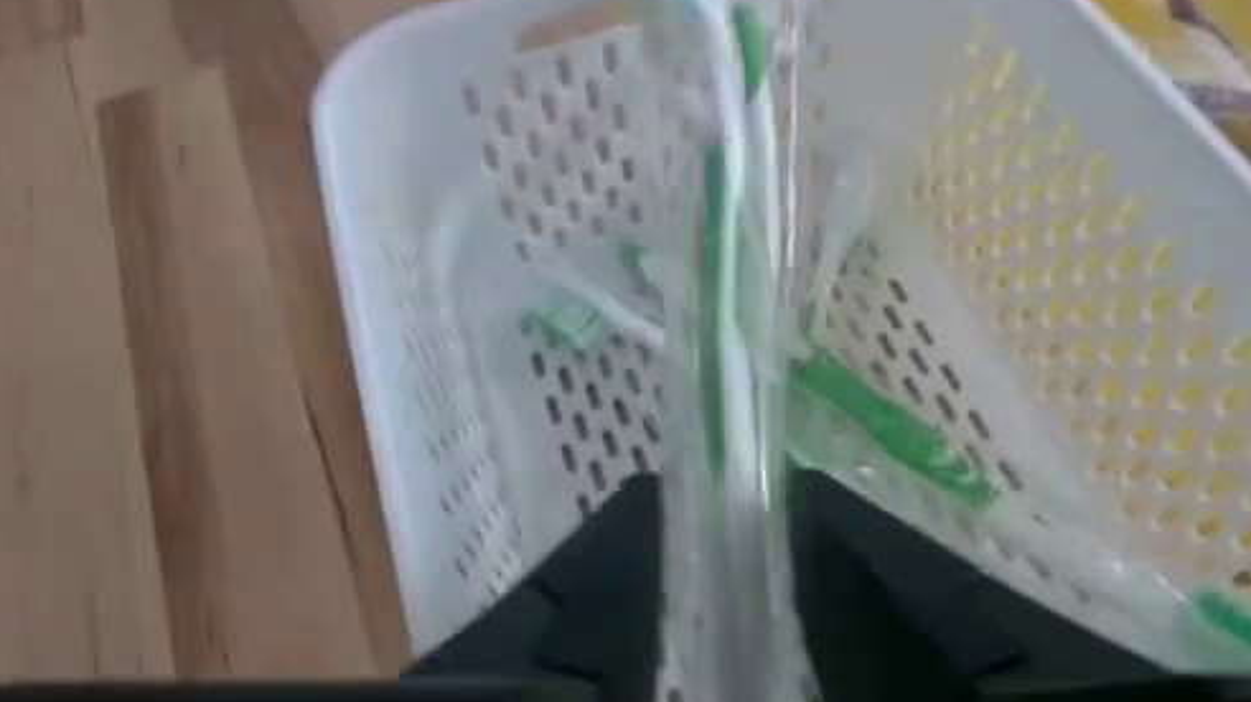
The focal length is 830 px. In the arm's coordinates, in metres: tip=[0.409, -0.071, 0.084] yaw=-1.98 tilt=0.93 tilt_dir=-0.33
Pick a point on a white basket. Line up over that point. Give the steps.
White basket: pixel (1097, 306)
Spot straight below the gripper: (749, 654)
Gap right in the image ≈ 0.079 m
Gap up in the image ≈ 0.061 m
Image right, in the arm's axes = (cos(yaw), sin(yaw)) = (cos(-1.98), sin(-1.98)) = (-0.398, -0.917)
Image up, in the arm's axes = (-sin(yaw), cos(yaw)) = (0.917, -0.398)
Move = gap right × image right + gap up × image up = 0.079 × (-0.398, -0.917) + 0.061 × (0.917, -0.398) = (0.024, -0.097) m
Target = tip + move = (0.409, -0.071) + (0.024, -0.097) = (0.433, -0.168) m
Distance to move = √(0.024² + (-0.097)²) = 0.100 m
Already lined up (within 0.02 m)? 0.100 ≥ 0.02, so no
